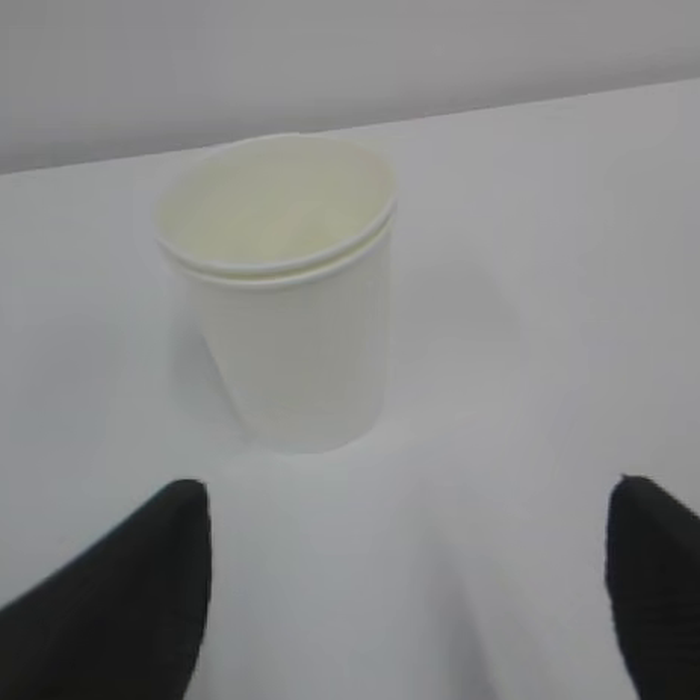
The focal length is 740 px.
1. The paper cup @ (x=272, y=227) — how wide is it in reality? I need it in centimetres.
5.9cm.
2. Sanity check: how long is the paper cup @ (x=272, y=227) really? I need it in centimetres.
10.1cm.
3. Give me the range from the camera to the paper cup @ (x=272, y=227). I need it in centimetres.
24.6cm.
